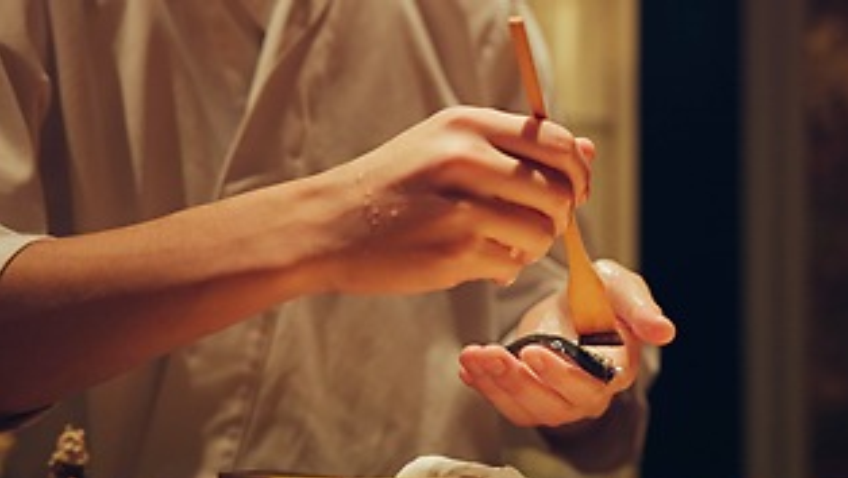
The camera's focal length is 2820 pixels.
How far does the wooden brush at 581,266 sit from the spot at pixel 228,436? Reply in plain English.
A string stretched from the spot at pixel 228,436 to the wooden brush at 581,266 would measure 0.32 m.
Can you estimate how far the spot at pixel 44,1 is from the spot at pixel 322,209? Reply in plain English.
The direct distance between the spot at pixel 322,209 and the spot at pixel 44,1 works out to 0.31 m.
Does the wooden brush appear deeper in the image than the spot at pixel 322,341? Yes or no?
No
